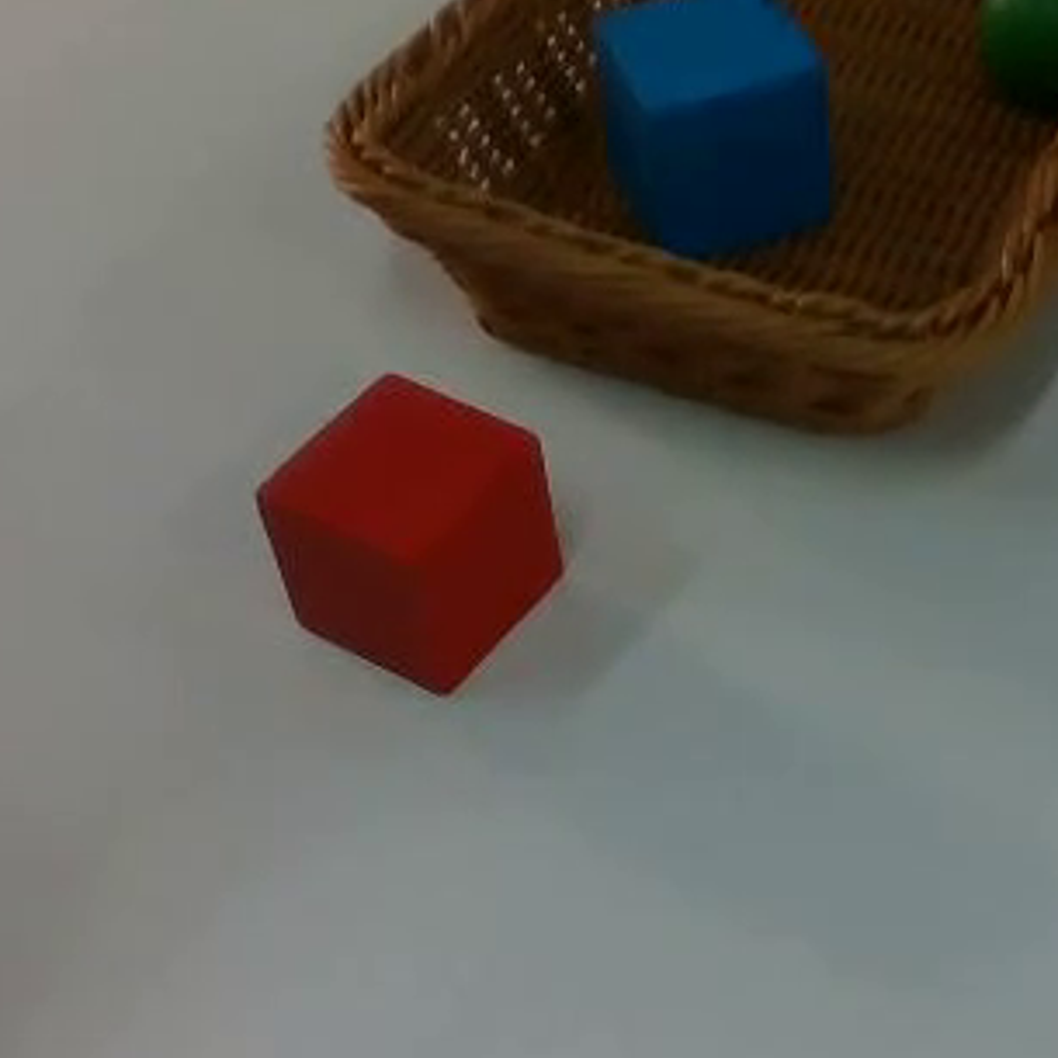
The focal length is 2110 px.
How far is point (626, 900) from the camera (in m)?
0.466
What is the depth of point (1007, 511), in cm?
53.6
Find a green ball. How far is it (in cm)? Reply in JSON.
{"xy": [1056, 5], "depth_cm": 59.6}
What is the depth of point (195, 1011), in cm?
45.4
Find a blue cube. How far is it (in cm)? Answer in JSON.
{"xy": [716, 81], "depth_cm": 54.6}
